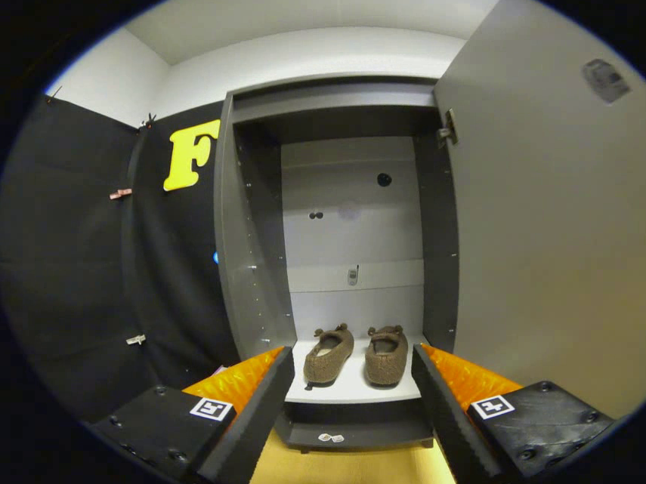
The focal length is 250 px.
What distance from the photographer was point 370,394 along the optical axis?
0.33 m

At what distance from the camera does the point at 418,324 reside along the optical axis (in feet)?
1.84

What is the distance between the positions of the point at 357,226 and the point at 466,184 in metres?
0.31

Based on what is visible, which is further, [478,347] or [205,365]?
[205,365]

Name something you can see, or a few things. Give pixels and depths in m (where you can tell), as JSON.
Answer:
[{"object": "open cabinet door", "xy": [568, 254], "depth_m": 0.122}, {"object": "square black-and-white marker", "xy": [210, 409], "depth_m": 0.067}, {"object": "grey sticker", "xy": [605, 80]}]

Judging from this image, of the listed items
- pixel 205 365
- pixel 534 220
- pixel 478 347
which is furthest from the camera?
pixel 205 365

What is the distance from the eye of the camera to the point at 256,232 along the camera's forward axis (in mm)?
433

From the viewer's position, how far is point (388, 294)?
56.4cm

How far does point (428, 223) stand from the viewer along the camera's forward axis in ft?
1.61

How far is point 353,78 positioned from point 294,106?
0.370 feet

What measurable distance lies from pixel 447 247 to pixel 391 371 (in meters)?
0.26

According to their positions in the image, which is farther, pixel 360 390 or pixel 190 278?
pixel 190 278

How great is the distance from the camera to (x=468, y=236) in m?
0.31

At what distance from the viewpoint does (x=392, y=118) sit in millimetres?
408

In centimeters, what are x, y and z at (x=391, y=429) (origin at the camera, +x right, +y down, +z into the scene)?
(13.2, 48.2, 38.2)

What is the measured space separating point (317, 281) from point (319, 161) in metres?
0.34

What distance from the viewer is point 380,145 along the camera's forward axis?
0.56 metres

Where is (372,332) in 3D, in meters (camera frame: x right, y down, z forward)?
(0.118, 0.256, 0.562)
